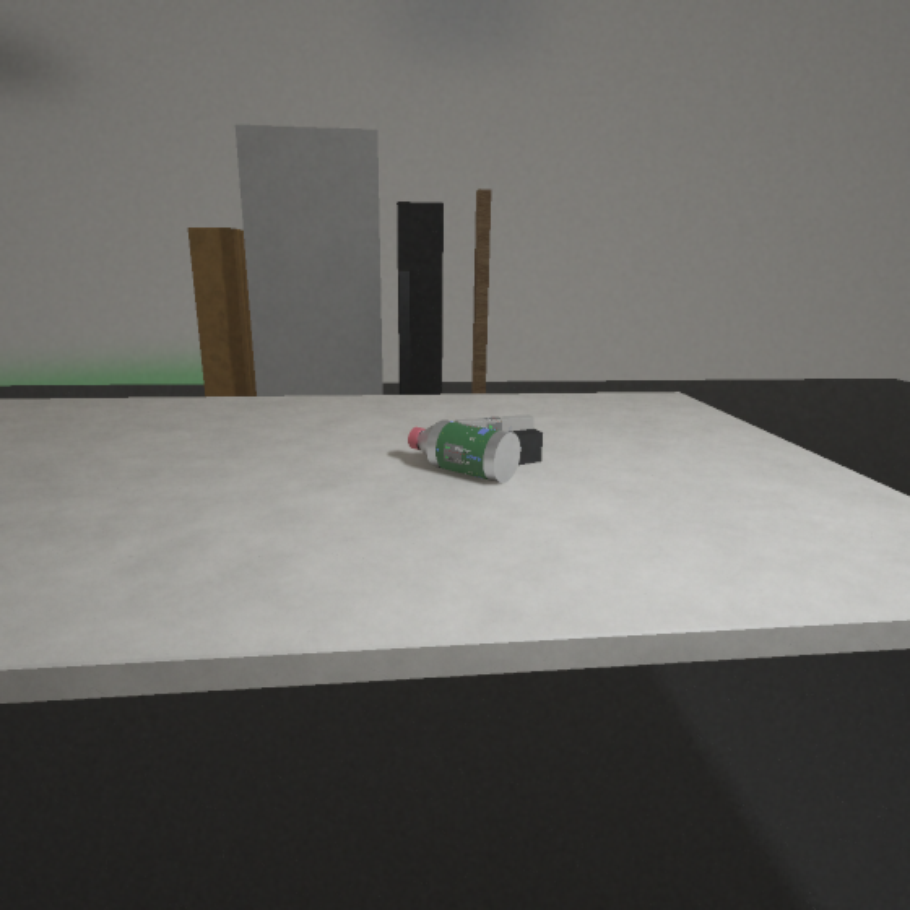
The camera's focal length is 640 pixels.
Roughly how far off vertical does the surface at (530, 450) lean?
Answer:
0 deg
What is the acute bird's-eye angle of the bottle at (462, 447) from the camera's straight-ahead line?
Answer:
55 deg
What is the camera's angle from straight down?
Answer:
73 deg
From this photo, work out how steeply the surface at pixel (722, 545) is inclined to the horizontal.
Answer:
0 deg
